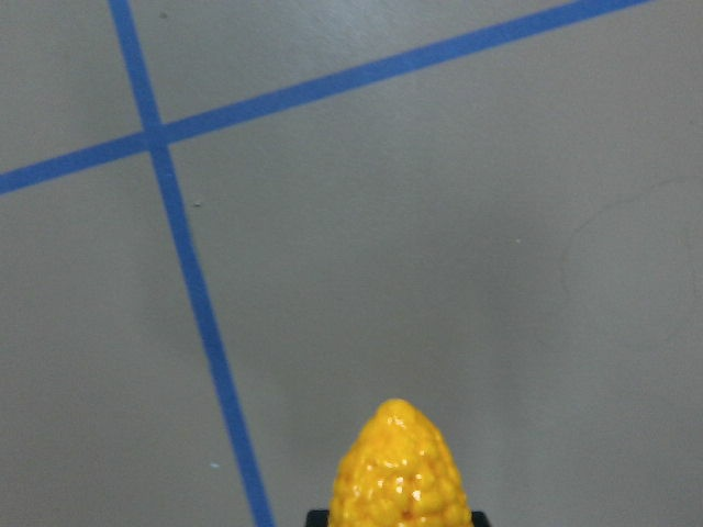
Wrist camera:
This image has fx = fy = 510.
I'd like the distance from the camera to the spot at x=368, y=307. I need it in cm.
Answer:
24.7 centimetres
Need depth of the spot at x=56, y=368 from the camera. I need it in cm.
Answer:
25.5 centimetres
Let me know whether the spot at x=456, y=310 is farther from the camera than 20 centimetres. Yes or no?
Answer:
Yes
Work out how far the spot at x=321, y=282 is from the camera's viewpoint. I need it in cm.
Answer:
24.8 centimetres
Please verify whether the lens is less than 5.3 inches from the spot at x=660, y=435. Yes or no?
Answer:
No
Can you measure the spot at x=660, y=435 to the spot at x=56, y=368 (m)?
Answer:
0.297 metres
